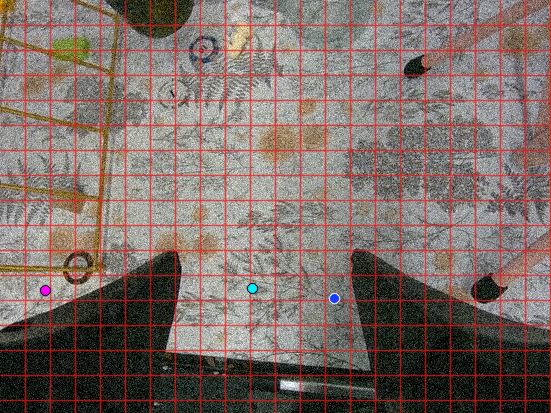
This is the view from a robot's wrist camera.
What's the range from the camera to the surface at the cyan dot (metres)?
0.394 meters
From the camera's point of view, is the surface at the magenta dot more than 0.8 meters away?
no
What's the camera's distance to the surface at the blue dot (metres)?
0.378 meters
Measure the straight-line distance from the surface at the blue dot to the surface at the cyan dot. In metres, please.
0.086 meters
